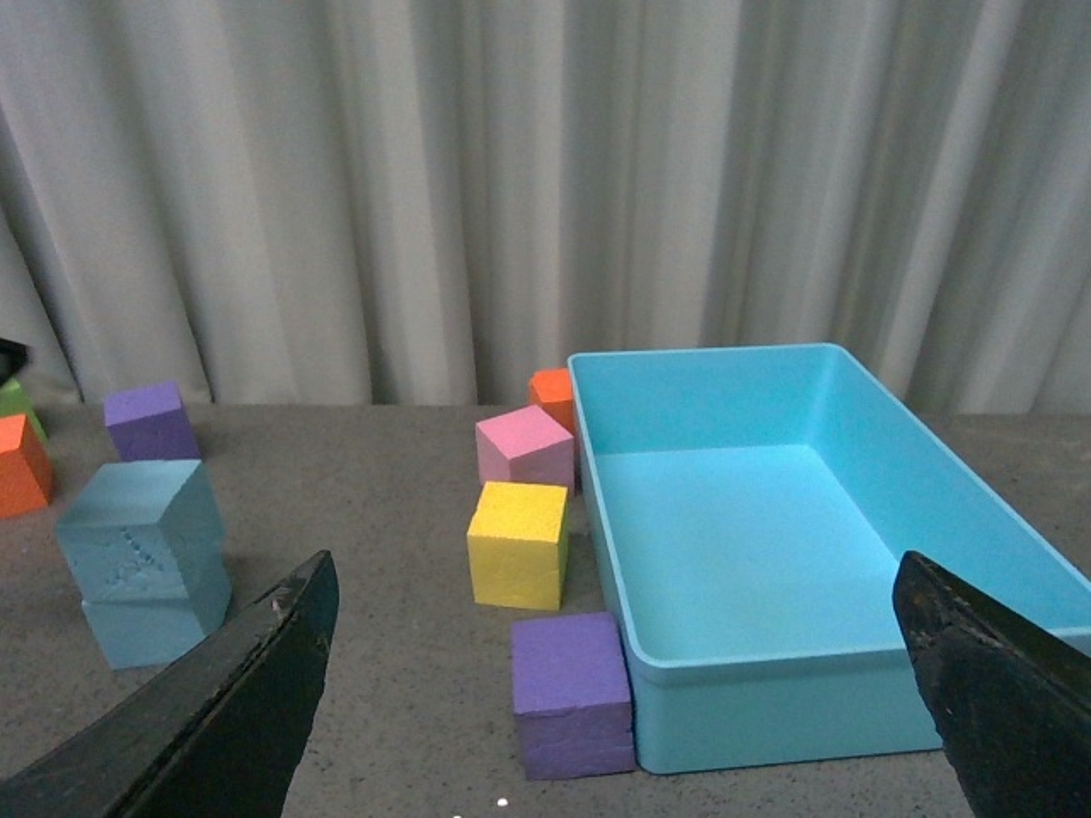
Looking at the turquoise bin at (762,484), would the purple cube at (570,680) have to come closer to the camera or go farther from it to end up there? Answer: farther
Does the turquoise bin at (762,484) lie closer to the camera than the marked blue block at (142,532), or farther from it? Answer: farther
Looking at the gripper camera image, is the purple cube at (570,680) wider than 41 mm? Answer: yes
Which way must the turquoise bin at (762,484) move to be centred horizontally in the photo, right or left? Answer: left
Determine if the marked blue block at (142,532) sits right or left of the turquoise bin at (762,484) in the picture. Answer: left
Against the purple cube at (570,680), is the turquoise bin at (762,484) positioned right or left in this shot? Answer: right
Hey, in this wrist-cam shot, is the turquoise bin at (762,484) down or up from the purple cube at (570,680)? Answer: up
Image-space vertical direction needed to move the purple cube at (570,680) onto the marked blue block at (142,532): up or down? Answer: up
